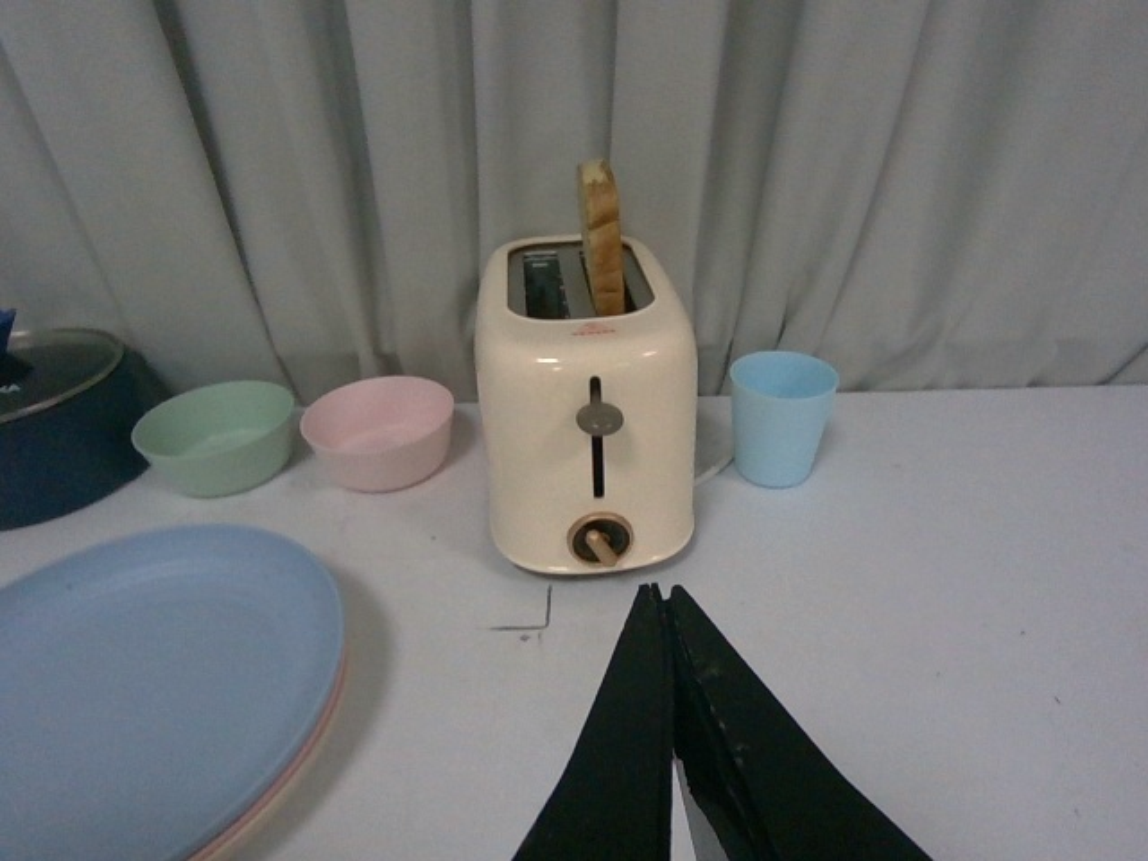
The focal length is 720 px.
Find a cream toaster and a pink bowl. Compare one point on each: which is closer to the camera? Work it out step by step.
Cream toaster: pixel (587, 395), depth ~ 38.7 cm
Pink bowl: pixel (377, 431), depth ~ 61.9 cm
Depths: 38.7 < 61.9
Answer: cream toaster
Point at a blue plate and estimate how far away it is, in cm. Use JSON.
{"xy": [169, 659], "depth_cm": 41.0}
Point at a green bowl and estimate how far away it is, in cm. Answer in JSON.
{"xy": [225, 420], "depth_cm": 61.9}
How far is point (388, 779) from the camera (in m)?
0.345
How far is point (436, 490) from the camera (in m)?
0.560
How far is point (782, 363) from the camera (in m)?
0.565
